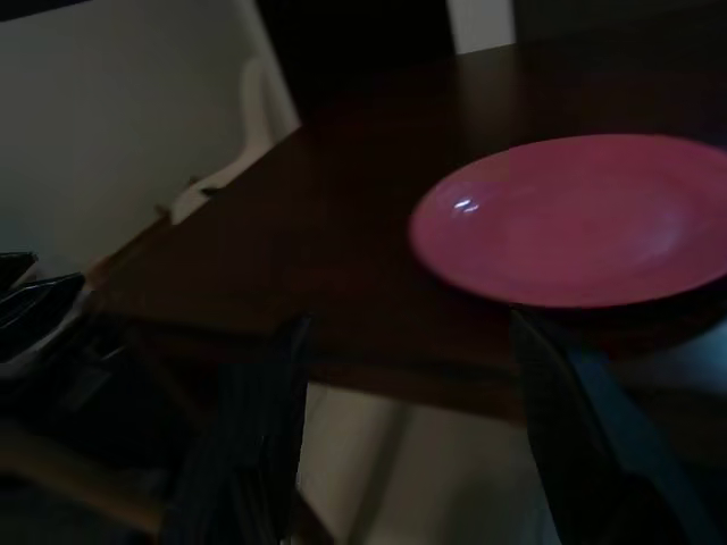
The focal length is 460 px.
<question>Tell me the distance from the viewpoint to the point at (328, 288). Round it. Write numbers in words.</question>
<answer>Thirty-three centimetres.</answer>
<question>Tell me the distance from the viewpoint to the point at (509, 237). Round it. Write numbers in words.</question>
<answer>Thirty-one centimetres.</answer>
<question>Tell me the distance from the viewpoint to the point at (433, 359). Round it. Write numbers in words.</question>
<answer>Twenty-five centimetres.</answer>
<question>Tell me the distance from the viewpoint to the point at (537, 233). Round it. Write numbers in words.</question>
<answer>Thirty-one centimetres.</answer>
